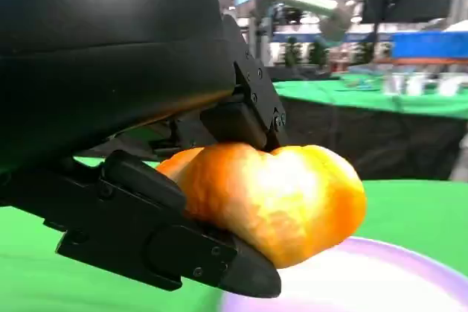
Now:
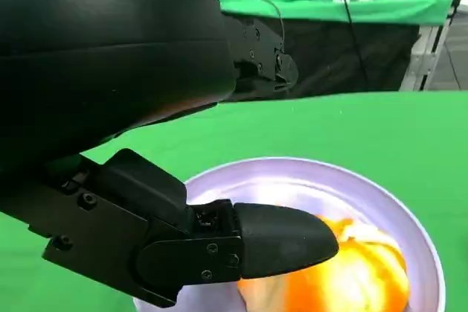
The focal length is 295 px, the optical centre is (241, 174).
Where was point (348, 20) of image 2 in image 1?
[397, 110]
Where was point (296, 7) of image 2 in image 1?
[348, 96]
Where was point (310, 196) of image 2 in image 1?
[390, 280]
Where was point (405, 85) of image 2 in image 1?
[455, 175]
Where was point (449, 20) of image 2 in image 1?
out of view
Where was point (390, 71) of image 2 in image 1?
[441, 161]
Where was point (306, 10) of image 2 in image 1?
[357, 99]
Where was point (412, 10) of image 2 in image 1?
[462, 106]
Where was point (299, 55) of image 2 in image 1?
[349, 138]
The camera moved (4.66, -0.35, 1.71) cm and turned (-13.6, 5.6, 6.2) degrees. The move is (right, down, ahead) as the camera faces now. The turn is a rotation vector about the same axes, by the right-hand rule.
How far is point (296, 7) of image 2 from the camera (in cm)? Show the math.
Same point in image 1: (348, 96)
Lens distortion: small
With the camera's turn undone = (348, 96) rotated by (13.6, -5.6, -6.2) degrees = (312, 7)
Disparity in x = 312 - 296 = 16 px
Pixels from centre = 312 - 241 = 71 px
Depth = (focal length * move right - pixels from centre * move ahead) / disparity = (295 * 4.66 - 71 * 1.71) / 16 = (1374.7 - 121.41) / 16 = 1253.29 / 16 = 78.3 cm
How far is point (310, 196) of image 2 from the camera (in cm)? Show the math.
Same point in image 1: (390, 280)
Lens distortion: small
With the camera's turn undone = (390, 280) rotated by (13.6, -5.6, -6.2) degrees = (355, 190)
Disparity in x = 355 - 310 = 45 px
Pixels from centre = 355 - 241 = 114 px
Depth = (focal length * move right - pixels from centre * move ahead) / disparity = (295 * 4.66 - 114 * 1.71) / 45 = (1374.7 - 194.94) / 45 = 1179.76 / 45 = 26.2 cm
